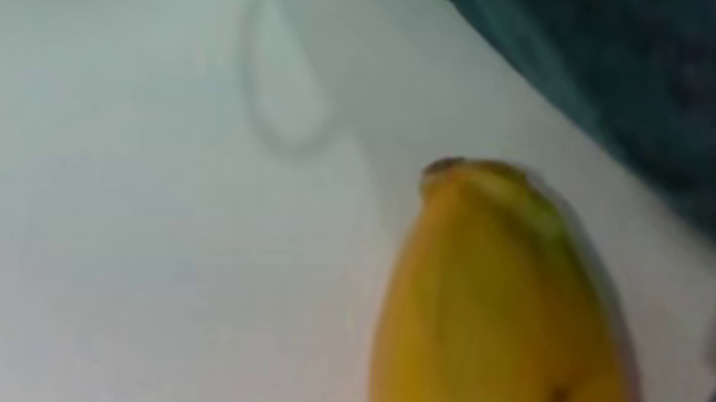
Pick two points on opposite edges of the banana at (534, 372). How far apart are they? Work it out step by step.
Real size ≈ 3.7 cm
Edge pixels: (372, 372), (627, 372)
Apparent size = 627 - 372 = 255 px
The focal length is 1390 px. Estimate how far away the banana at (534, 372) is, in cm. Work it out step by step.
Distance = focal length · real size / apparent size = 1390 · 3.7 / 255 = 20.2 cm
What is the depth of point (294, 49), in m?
0.225
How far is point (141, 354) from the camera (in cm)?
21.8
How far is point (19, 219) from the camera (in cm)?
22.2
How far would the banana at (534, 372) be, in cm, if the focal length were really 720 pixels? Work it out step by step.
Distance = focal length · real size / apparent size = 720 · 3.7 / 255 = 10.4 cm
